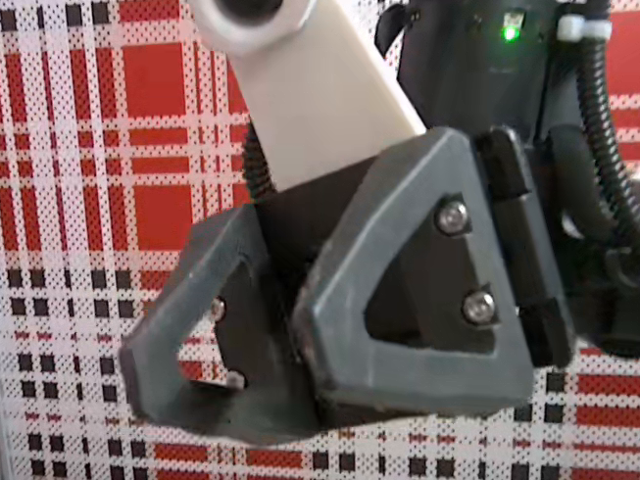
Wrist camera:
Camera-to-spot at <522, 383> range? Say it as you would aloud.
Sixteen centimetres.
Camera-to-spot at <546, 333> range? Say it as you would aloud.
Eighteen centimetres.
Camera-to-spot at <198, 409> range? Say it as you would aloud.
Fourteen centimetres.
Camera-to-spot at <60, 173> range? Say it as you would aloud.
Seventy-three centimetres.
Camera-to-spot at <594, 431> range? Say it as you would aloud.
Seventy-three centimetres.
